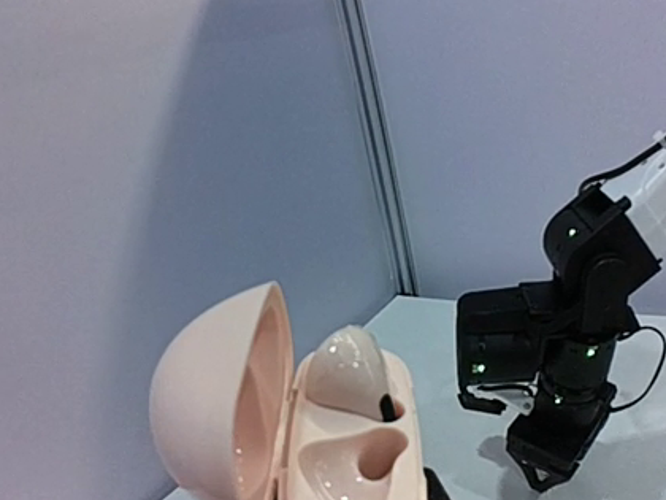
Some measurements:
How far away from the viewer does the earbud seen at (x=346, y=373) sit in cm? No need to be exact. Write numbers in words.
eight centimetres
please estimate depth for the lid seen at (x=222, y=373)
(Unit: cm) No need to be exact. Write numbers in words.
seven centimetres
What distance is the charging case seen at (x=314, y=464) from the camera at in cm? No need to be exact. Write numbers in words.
seven centimetres
